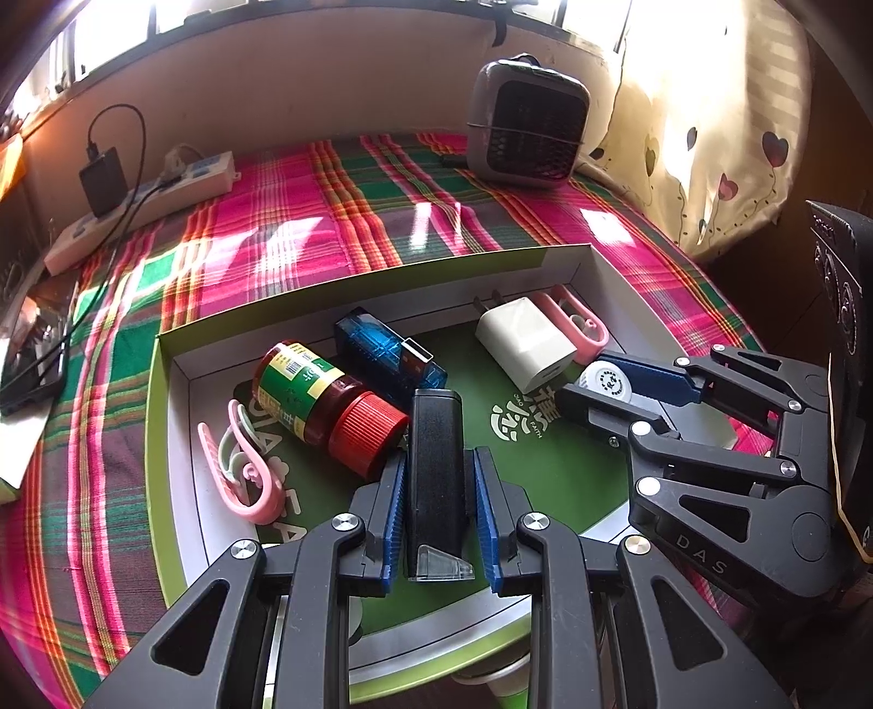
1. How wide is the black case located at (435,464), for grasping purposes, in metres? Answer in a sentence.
The true width of the black case located at (435,464) is 0.018 m.
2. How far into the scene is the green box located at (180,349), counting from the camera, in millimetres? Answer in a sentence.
Looking through the camera, the green box located at (180,349) is about 119 mm away.
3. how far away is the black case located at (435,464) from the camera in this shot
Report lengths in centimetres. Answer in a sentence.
In this image, the depth of the black case located at (435,464) is roughly 10.4 cm.
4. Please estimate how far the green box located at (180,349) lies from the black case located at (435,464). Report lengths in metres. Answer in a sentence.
The green box located at (180,349) and the black case located at (435,464) sit about 0.122 m from each other.
